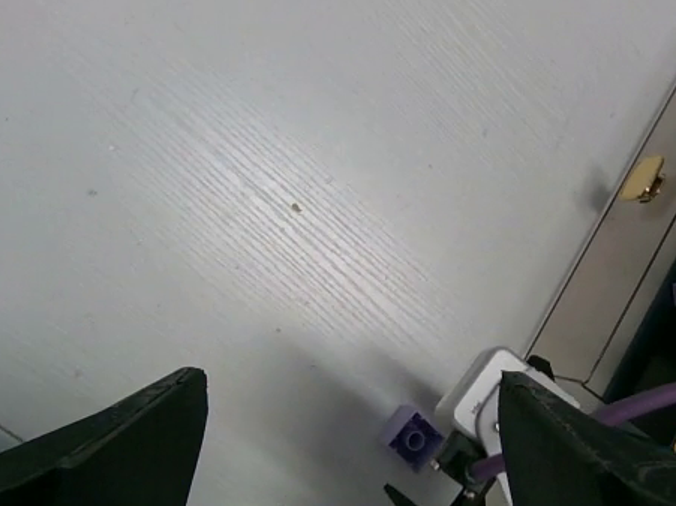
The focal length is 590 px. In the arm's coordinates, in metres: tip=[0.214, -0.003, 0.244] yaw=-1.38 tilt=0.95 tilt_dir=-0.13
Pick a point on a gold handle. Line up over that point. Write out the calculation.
Gold handle: pixel (643, 183)
Going straight down, the gripper lands at: (212, 341)
Offset right in the image ≈ 0.290 m
Offset up in the image ≈ 0.111 m
Image right, in the arm's axes = (cos(yaw), sin(yaw)) = (cos(-1.38), sin(-1.38)) = (0.190, -0.982)
Image up, in the arm's axes = (-sin(yaw), cos(yaw)) = (0.982, 0.190)
Move = offset right * image right + offset up * image up = 0.290 * (0.190, -0.982) + 0.111 * (0.982, 0.190) = (0.164, -0.264) m
Goal = tip + move = (0.214, -0.003) + (0.164, -0.264) = (0.378, -0.267) m
Distance to move = sqrt(0.164^2 + (-0.264)^2) = 0.311 m
Lined up before the move (within 0.02 m)? 0.311 >= 0.02, so no
